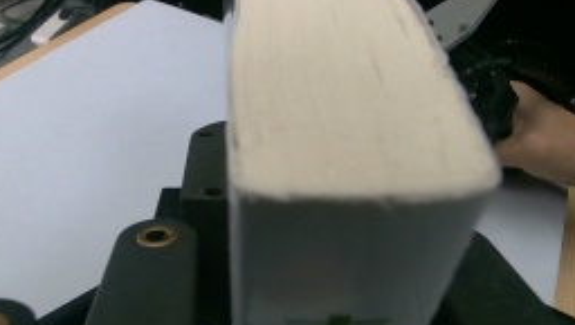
The point at (x=207, y=5) sits 162 centimetres from the camera.
The depth of the point at (x=519, y=245) is 39 centimetres.
Between the point at (x=12, y=142) and the point at (x=88, y=1), the greater distance from the camera belongs to the point at (x=88, y=1).
